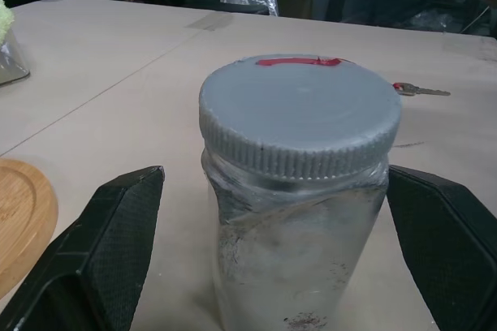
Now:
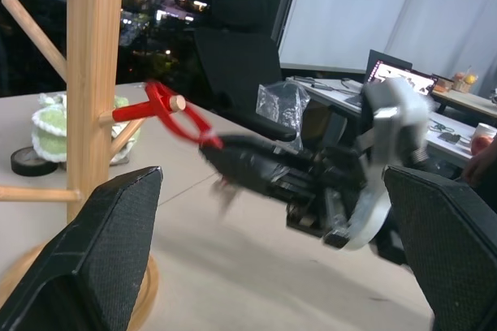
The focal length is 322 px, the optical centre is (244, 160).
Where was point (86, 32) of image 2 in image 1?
out of view
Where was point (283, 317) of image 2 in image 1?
hidden
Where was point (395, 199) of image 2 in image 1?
on the gripper
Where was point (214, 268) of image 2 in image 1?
hidden
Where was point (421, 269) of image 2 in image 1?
on the gripper
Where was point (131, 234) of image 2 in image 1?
on the gripper
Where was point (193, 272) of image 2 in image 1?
hidden
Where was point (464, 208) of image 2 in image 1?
on the gripper
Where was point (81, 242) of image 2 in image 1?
on the gripper
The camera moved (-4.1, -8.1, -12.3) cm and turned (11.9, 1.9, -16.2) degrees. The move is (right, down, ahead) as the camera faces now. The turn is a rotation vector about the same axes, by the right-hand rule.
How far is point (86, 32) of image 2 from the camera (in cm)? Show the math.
Same point in image 1: out of view, so can't triangulate
Depth by eye ≈ 18.4 cm
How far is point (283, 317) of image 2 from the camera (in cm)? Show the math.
Same point in image 1: hidden, so can't triangulate
Depth by eye ≈ 30.2 cm
